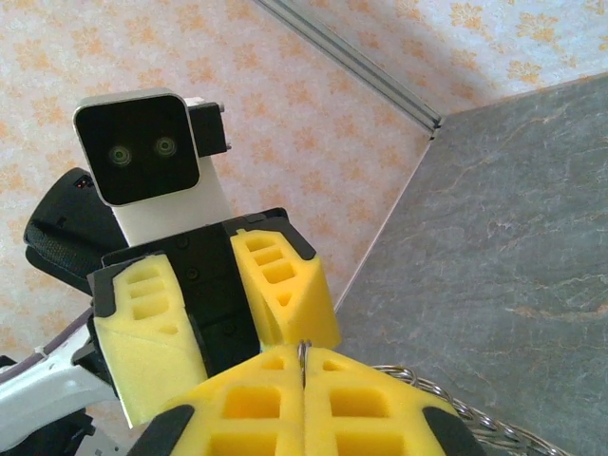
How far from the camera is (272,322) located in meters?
0.118

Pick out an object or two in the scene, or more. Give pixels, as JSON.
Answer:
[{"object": "wire basket", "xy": [471, 412]}, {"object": "keyring", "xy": [304, 351]}]

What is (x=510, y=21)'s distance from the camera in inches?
18.69

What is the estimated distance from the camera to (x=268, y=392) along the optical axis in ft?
0.232

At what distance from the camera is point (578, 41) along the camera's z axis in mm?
446

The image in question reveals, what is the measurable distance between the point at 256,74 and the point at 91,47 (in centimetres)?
30.0

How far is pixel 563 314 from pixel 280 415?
38.9 centimetres

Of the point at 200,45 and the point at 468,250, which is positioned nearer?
the point at 468,250

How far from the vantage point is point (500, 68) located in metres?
0.566

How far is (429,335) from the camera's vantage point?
0.495m

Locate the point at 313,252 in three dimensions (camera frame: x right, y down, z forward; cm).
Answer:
(0.2, 1.0, 14.3)

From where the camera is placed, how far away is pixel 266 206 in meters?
0.784

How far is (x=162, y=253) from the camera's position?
0.533 feet

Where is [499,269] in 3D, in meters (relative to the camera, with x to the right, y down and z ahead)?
(0.233, 0.054, 0.450)

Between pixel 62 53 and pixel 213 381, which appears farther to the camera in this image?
pixel 62 53

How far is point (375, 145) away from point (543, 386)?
58.4cm

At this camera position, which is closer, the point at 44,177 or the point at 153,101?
the point at 153,101

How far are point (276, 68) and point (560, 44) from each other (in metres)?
0.483
